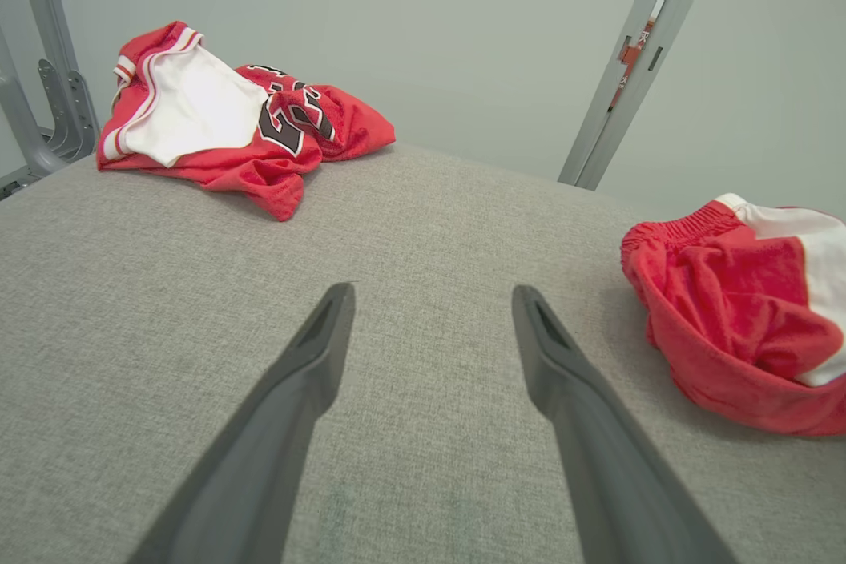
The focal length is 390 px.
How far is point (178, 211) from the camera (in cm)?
26.0
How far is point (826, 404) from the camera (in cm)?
18.5
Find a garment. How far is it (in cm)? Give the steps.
Location: (754, 277)
Endpoints: (710, 202), (828, 434)
Span in the image = sqrt((828 - 710)**2 + (434 - 202)**2) = 260 px
Real span ~ 14.3 cm
Distance from the camera = focal length * real span / span in the image = 390 * 14.3 / 260 = 21.4 cm
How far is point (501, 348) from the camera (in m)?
0.22
